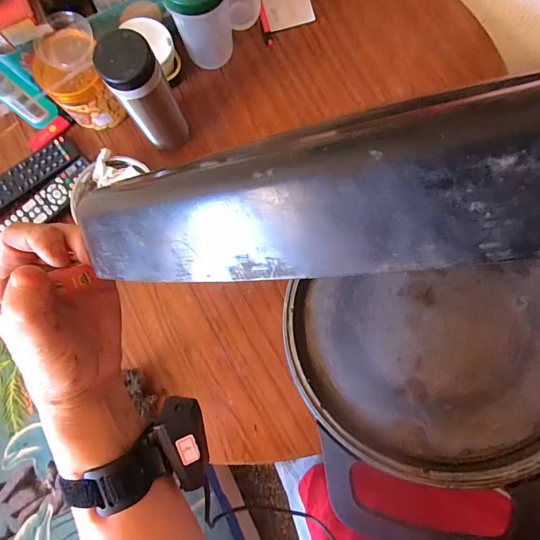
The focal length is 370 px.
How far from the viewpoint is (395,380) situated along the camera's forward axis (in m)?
0.437

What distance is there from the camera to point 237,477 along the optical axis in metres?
1.155

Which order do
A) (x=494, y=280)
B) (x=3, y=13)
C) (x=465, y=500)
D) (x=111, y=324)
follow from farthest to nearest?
(x=465, y=500)
(x=3, y=13)
(x=494, y=280)
(x=111, y=324)

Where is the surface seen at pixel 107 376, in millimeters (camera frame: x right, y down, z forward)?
(-119, 78, 272)

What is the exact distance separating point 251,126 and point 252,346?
33.5 centimetres

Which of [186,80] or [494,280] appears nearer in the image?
[494,280]

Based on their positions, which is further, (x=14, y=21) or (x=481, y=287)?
(x=14, y=21)

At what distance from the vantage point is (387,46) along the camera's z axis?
1.912ft

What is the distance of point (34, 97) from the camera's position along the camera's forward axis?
53.3 cm

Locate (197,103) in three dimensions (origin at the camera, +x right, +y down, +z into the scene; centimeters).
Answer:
(-11.5, -26.4, 58.6)

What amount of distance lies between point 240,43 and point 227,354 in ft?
1.587

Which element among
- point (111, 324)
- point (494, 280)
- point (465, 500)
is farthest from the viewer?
point (465, 500)

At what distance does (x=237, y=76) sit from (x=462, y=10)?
0.375 metres

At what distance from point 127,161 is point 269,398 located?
394 millimetres

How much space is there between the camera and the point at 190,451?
0.283m

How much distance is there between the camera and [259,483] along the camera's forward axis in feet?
3.858

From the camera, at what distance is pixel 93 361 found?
0.849 feet

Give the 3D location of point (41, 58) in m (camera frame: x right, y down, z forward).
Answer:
(-0.298, -0.276, 0.485)

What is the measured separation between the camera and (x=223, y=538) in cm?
81.4

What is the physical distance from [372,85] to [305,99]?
106 mm

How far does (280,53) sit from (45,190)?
41.5cm

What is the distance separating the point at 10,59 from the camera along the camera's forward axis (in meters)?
0.522

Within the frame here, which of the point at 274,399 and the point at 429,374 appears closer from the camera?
the point at 429,374
